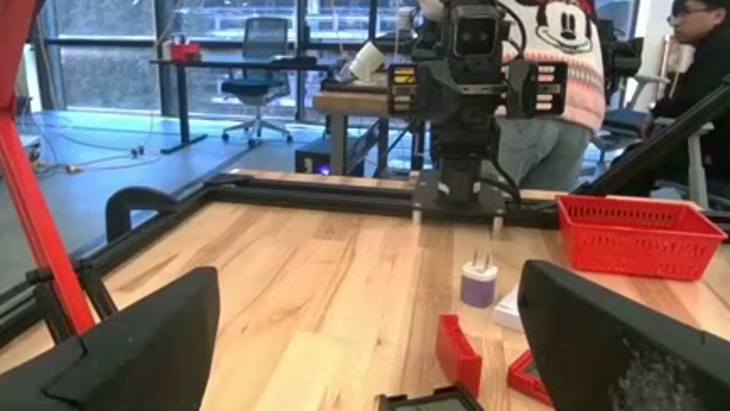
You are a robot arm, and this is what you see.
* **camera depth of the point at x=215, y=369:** 42.2 centimeters.
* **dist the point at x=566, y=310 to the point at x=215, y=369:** 37.8 centimeters.
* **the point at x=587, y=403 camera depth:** 8.8 centimeters.
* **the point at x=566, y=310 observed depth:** 9.3 centimeters.
